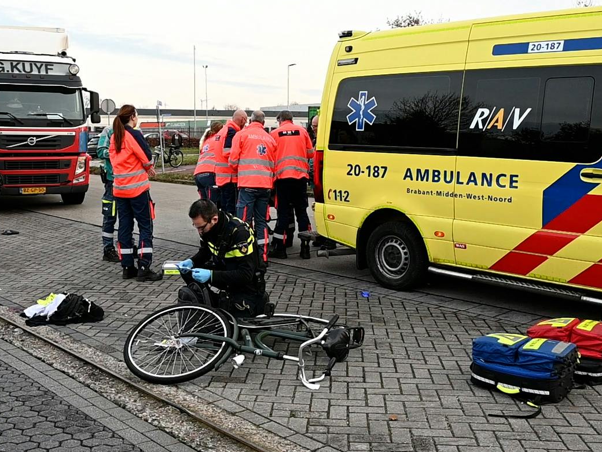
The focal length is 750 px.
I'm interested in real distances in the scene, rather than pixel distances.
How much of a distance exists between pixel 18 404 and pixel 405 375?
2771mm

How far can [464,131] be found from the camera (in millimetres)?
7584

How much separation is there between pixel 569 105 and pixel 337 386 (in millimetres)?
3370

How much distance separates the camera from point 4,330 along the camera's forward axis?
7.02 meters

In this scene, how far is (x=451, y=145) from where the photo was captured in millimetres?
7713

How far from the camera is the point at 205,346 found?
18.6 ft

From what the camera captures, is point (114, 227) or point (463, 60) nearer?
point (463, 60)

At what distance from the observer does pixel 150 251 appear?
9.20 m

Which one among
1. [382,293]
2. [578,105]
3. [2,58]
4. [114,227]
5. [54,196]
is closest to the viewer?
[578,105]

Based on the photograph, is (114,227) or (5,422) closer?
(5,422)

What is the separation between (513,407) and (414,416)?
2.32 ft

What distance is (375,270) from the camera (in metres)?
8.68

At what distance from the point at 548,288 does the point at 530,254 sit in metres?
0.36

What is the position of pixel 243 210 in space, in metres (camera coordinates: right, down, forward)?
(-0.76, -0.20, 9.91)

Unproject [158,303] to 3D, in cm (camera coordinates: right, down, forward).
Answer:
(-150, 81, 791)

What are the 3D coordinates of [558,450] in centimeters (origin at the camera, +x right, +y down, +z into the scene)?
(148, 129, 442)

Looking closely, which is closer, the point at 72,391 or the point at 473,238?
the point at 72,391

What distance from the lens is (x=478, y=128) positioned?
24.5 feet

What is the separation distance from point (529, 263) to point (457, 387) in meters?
2.18

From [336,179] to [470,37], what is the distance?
7.59 ft

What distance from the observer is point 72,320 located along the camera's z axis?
7.15m

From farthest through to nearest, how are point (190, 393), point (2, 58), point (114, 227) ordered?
point (2, 58) > point (114, 227) > point (190, 393)

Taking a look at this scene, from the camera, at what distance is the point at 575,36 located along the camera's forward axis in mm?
6786
